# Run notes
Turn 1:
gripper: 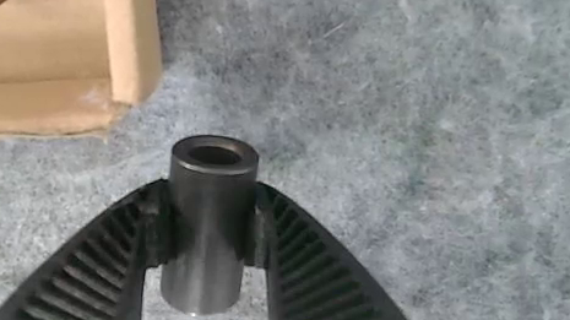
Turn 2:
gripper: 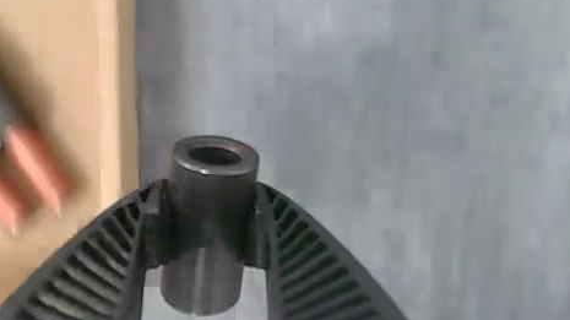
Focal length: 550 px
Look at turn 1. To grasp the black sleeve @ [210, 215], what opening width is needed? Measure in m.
0.017 m.
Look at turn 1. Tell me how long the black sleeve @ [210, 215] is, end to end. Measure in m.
0.040 m.
